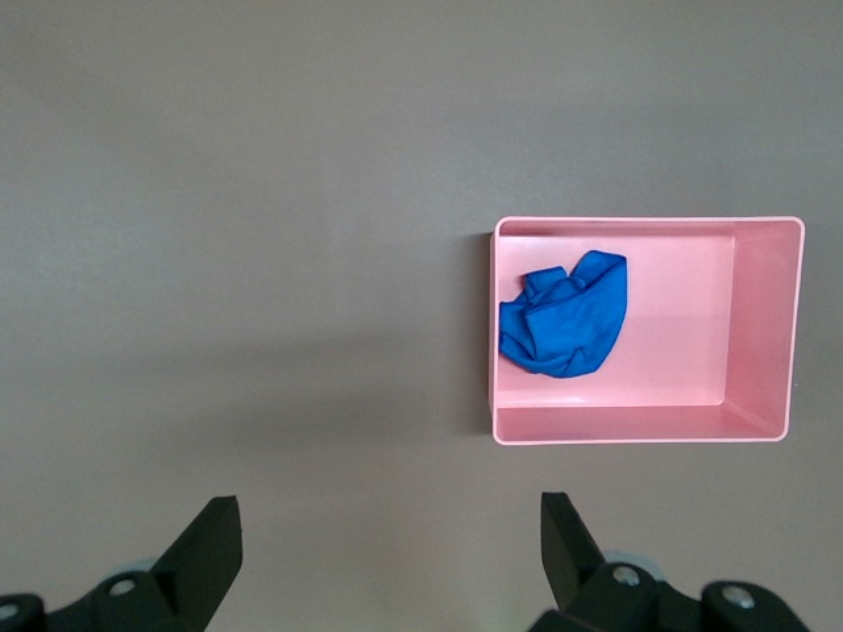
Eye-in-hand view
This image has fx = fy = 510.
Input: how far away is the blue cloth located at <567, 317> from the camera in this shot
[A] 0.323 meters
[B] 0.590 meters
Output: [B] 0.590 meters
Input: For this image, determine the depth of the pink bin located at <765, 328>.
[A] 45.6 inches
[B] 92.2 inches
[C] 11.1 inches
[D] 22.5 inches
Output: [D] 22.5 inches
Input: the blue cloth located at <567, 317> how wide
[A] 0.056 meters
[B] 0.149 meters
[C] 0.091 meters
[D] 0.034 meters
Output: [B] 0.149 meters
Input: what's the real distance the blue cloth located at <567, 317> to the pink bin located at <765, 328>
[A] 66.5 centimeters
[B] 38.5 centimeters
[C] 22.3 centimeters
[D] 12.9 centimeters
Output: [C] 22.3 centimeters
